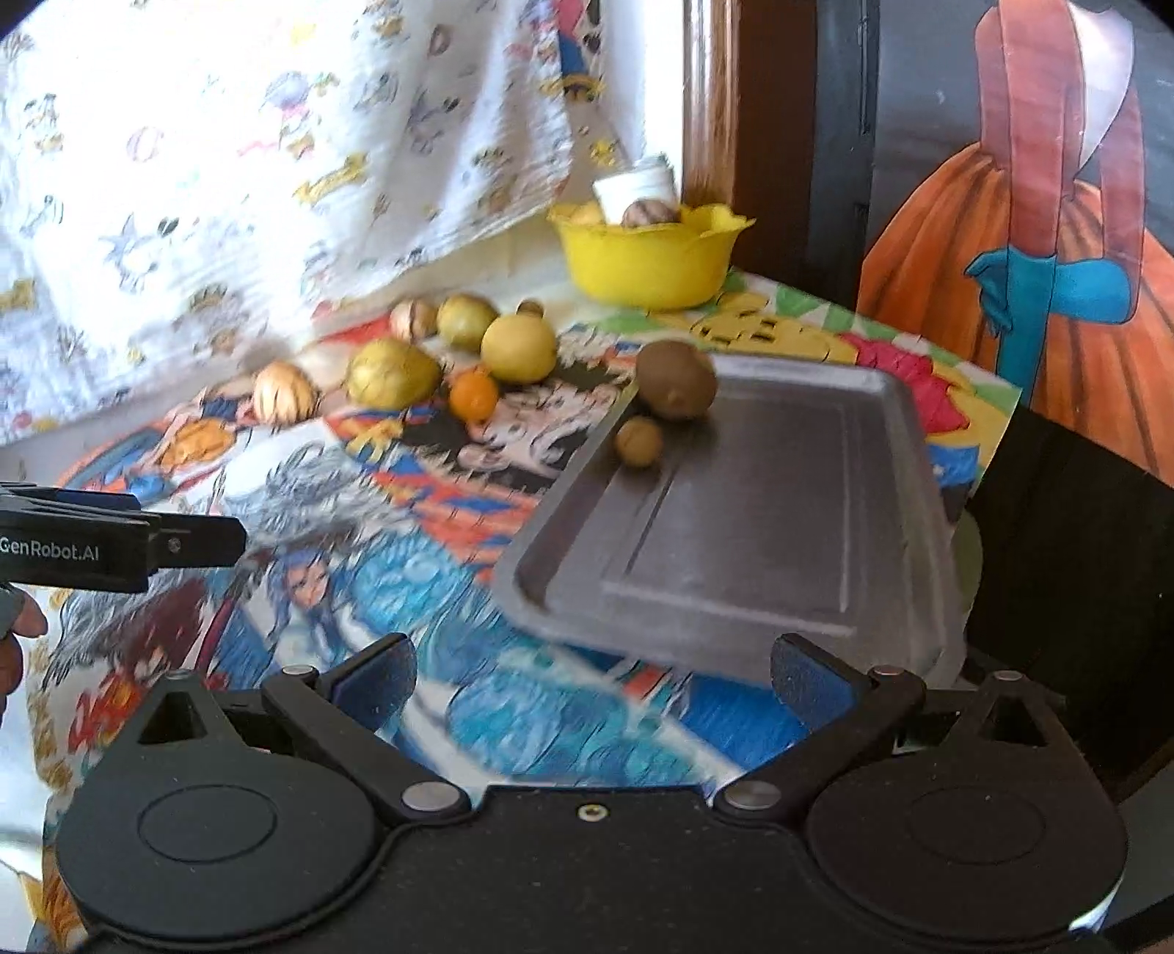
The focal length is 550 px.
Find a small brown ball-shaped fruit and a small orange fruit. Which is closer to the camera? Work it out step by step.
Small brown ball-shaped fruit: at (637, 442), depth ≈ 31.5 cm
Small orange fruit: at (475, 392), depth ≈ 35.7 cm
Depths: 31.5 < 35.7
Closer: small brown ball-shaped fruit
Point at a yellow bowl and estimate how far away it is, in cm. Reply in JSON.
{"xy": [674, 266], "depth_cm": 48.3}
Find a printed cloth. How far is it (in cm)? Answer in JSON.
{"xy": [213, 170], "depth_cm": 28.9}
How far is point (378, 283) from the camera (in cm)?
46.7
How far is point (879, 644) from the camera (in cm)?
20.7
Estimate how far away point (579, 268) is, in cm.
52.7
